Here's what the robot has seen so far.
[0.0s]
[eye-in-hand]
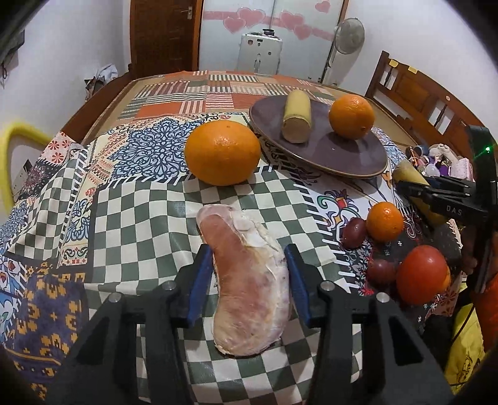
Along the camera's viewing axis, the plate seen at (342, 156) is 208 mm out.
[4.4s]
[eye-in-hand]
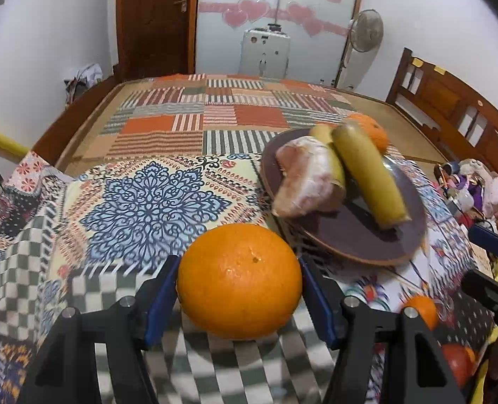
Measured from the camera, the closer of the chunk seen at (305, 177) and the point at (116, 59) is the chunk seen at (305, 177).
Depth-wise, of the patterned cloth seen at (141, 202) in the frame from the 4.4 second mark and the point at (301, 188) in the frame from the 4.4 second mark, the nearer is the point at (301, 188) in the frame from the 4.4 second mark.
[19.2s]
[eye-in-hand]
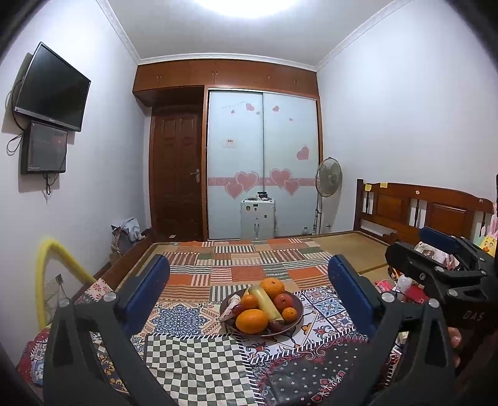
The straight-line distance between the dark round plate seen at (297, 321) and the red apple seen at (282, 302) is 61 mm.
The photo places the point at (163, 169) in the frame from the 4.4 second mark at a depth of 218 mm.
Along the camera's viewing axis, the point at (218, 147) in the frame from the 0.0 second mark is 133 mm out.
